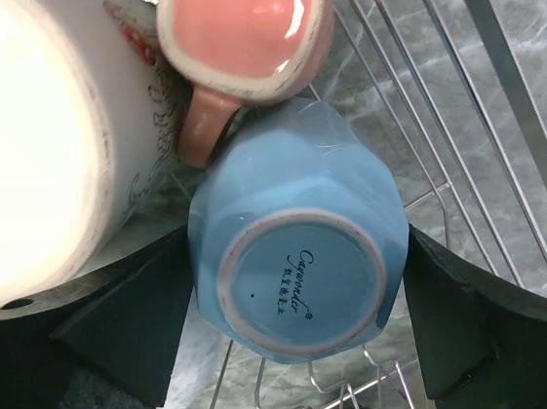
In this wrist-camera shot, is the small pinkish mug at (247, 20) to the right or the left of the white mug at (91, 101)? Answer in JSON.
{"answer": "right"}
In camera terms, the target is the light blue mug at (298, 227): what left/right, up/down and forward/back move should the small pinkish mug at (247, 20) make to get there? (Unit: centimetres) A rough figure will do. Use signs: + is right and up and forward. Answer in JSON.
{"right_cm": 1, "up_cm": -6, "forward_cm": 0}
The white mug at (91, 101) doesn't move. Which direction in the frame, up or down, does the small pinkish mug at (247, 20) have to travel to reach it? Answer in JSON.
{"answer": "down"}
